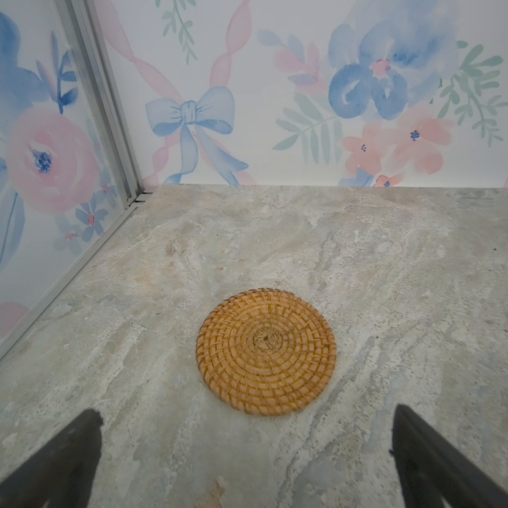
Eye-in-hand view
Check the distance from my fingertips to the rattan coaster at (266, 341).
12.5cm

